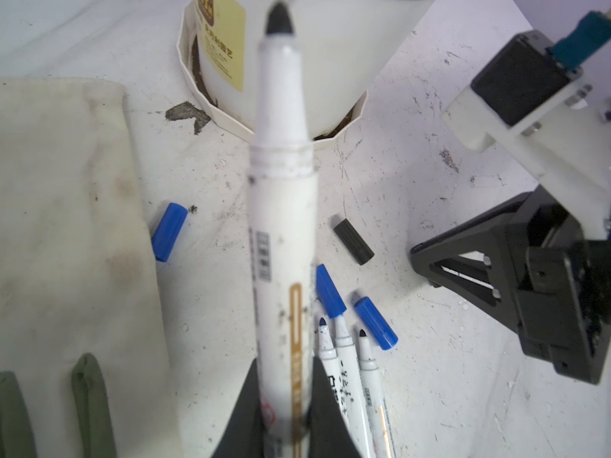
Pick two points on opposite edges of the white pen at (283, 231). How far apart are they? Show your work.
Actual span ≈ 1.2 cm
Opposite edges: (249, 231), (315, 231)
Span in pixels = 315 - 249 = 66 px
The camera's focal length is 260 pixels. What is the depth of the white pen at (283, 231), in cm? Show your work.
Distance from the camera = focal length * actual span / span in pixels = 260 * 1.2 / 66 = 4.7 cm
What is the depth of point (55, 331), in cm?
12.8
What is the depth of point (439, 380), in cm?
19.5
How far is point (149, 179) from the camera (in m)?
0.178
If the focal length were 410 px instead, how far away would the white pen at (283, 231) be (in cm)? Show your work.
Distance from the camera = focal length * actual span / span in pixels = 410 * 1.2 / 66 = 7.5 cm
